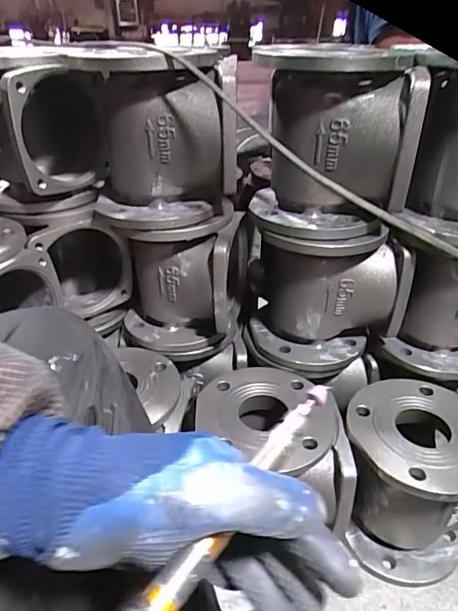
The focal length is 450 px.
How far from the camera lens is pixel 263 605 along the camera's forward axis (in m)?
0.259

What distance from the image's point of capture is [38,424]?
0.713ft

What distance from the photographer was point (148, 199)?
0.593 metres

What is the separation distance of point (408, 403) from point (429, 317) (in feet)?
0.403

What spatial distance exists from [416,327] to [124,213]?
429mm

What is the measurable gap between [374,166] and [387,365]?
32.3 cm

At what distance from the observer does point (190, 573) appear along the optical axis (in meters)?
0.200

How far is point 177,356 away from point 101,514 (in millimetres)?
491

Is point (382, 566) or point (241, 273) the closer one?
point (382, 566)

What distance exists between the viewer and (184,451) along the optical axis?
8.14 inches

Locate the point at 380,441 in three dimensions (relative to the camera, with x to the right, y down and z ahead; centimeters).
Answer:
(18.1, 16.3, 54.2)

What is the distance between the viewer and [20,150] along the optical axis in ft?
1.875

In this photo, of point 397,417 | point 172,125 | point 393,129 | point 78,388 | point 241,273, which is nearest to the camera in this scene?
point 78,388

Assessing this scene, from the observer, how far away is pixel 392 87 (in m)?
0.465

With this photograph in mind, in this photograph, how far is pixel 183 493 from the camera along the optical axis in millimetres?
195

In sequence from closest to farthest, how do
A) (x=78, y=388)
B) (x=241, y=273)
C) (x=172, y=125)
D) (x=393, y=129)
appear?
(x=78, y=388) < (x=393, y=129) < (x=172, y=125) < (x=241, y=273)

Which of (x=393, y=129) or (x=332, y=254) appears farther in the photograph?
(x=332, y=254)

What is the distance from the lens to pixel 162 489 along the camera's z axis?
195mm

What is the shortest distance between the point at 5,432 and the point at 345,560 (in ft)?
0.593

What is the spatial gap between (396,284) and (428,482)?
246 mm

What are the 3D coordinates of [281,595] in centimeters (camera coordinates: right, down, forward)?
(3.0, 16.5, 25.8)

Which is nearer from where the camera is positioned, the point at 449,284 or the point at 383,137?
the point at 383,137

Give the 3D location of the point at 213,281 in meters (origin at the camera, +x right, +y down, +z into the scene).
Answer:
(-0.020, -0.031, 0.594)
